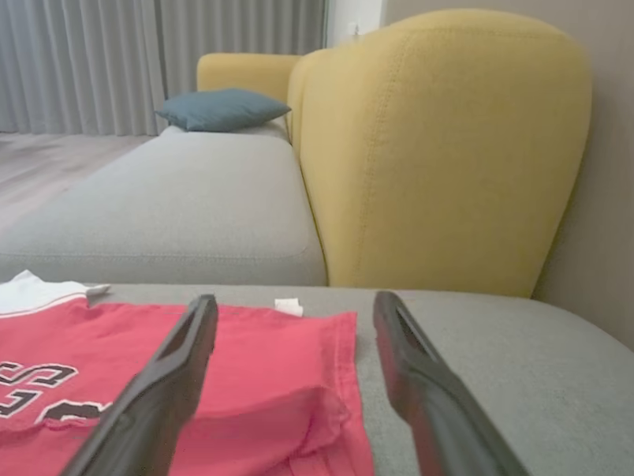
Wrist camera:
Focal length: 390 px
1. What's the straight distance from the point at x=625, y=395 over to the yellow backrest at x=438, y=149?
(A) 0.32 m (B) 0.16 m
A
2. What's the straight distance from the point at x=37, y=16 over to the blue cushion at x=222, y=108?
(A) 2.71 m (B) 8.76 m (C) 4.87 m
A
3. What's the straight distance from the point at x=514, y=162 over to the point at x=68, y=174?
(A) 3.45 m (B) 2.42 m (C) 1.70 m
B
